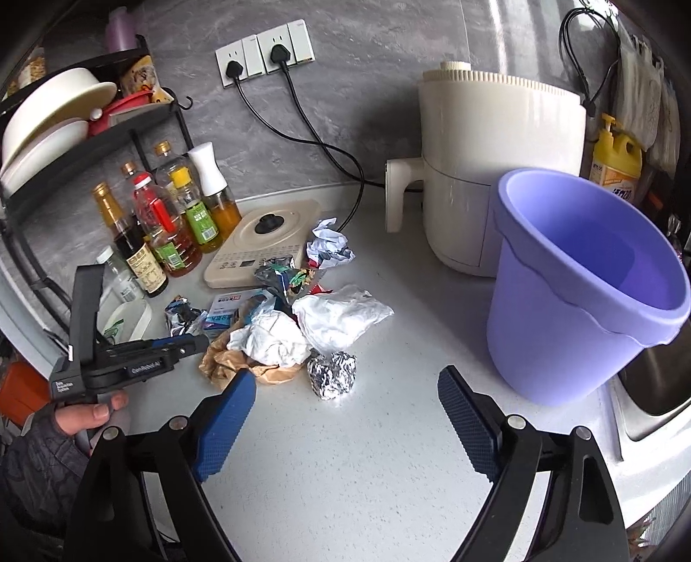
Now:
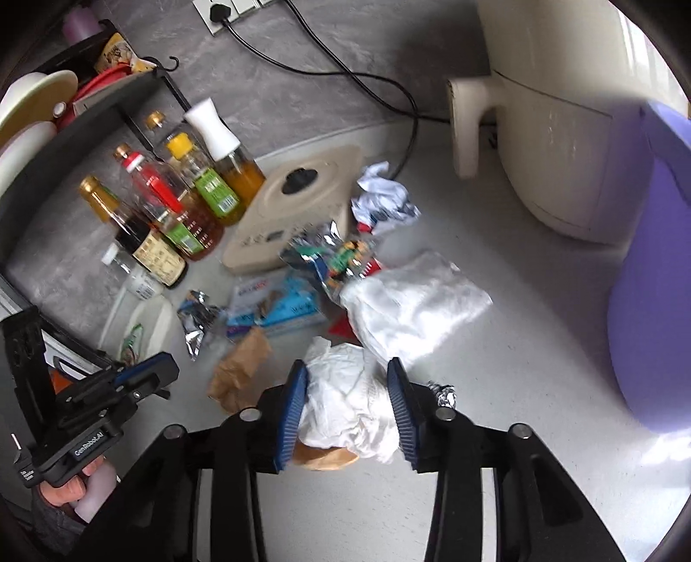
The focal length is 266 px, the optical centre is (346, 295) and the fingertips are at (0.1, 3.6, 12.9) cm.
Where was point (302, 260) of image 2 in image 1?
[273, 276]
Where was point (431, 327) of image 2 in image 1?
[351, 327]
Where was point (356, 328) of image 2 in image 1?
[302, 326]
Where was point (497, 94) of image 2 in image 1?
[418, 172]
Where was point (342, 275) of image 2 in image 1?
[297, 289]
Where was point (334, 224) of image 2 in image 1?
[293, 259]
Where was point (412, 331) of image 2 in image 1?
[338, 330]
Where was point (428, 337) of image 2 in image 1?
[349, 334]
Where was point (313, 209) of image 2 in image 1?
[278, 247]
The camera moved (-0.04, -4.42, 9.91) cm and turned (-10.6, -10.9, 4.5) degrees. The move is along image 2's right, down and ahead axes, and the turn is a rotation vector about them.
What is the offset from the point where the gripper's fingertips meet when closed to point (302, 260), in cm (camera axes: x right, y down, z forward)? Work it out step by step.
Match in image 1: (273, 276)
Lens distortion: small
With the camera's turn undone = (273, 276) rotated by (10.6, 10.9, -4.5) degrees = (321, 231)
Parallax in y = 231 − 260 = -29 px
Pixels from centre = 231 − 295 = -64 px
Depth = (focal length × move down − pixels from centre × move ahead) ÷ parallax = (266 × (-4.42) − (-64) × 9.91) ÷ (-29) = (-1175.72 − (-634.24)) ÷ (-29) = -541.48 ÷ (-29) = 18.7 cm
Right of the camera = (x − centre x) × depth ÷ focal length = (302 − 346) × 18.7 ÷ 266 = -3.1 cm
Down from the camera = (y − centre y) × depth ÷ focal length = (260 − 295) × 18.7 ÷ 266 = -2.5 cm
From the fingertips = (right, down, depth) − fingertips = (-3.1, -2.5, 18.7) − (0.1, 3.6, 12.9) = (-3.2, -6.1, 5.8) cm
Would the fingertips close on that exact spot? no
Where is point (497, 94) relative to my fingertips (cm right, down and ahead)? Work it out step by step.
Match in image 1: (418, 172)
Lens distortion: too large to triangulate
Estimated depth ≈ 15.5 cm
Right of the camera ≈ 13.5 cm
Down from the camera ≈ -17.9 cm
From the fingertips = (right, down, depth) − fingertips = (13.5, -17.9, 15.5) − (0.1, 3.6, 12.9) = (13.4, -21.5, 2.6) cm
Would the fingertips close on that exact spot? no
